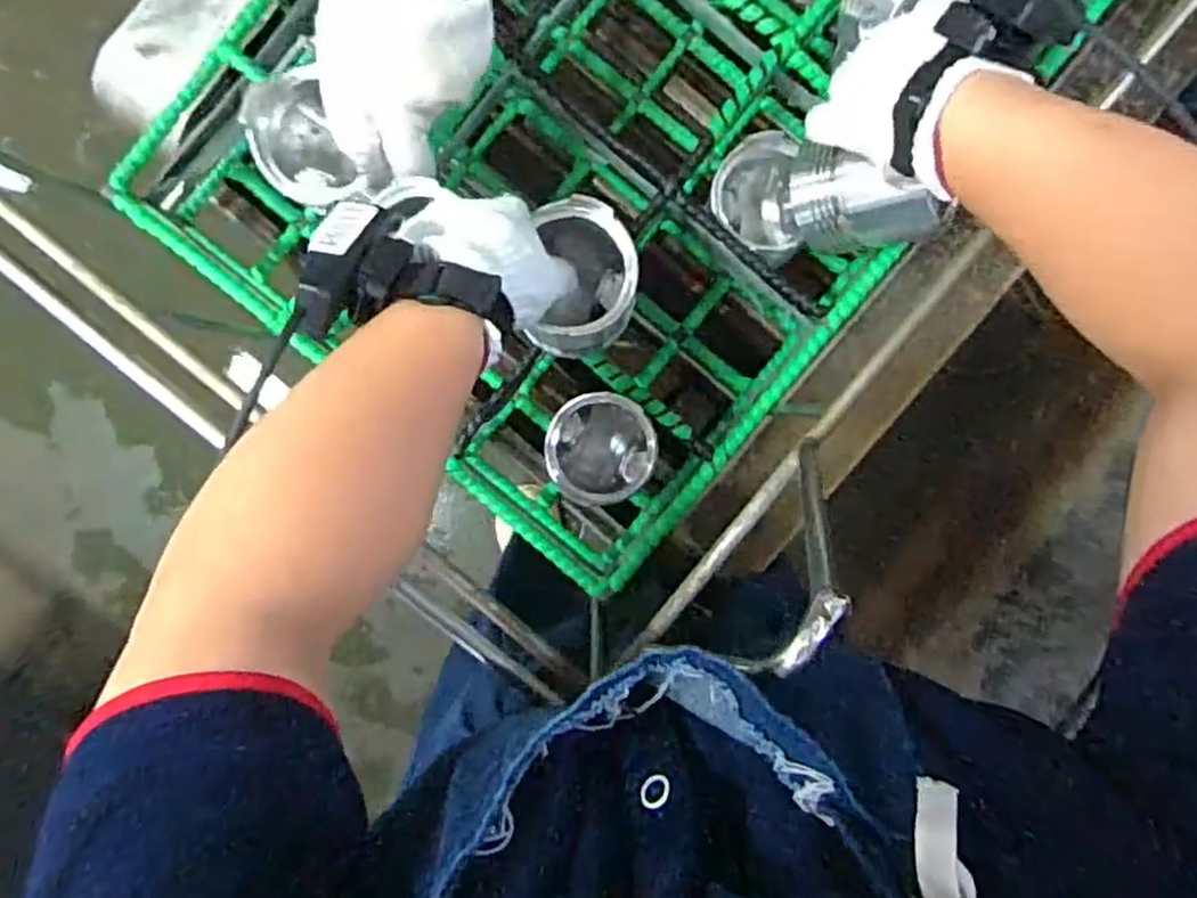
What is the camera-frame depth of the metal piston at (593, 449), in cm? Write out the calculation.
Opposite edges: (601, 391), (601, 506)
Physical span across the view ≈ 9.1 cm
Span in pixels = 506 - 391 = 115 px
Focal length ≈ 790 px
Depth = focal length × physical span / span in pixels = 790 × 9.1 / 115 = 62.5 cm
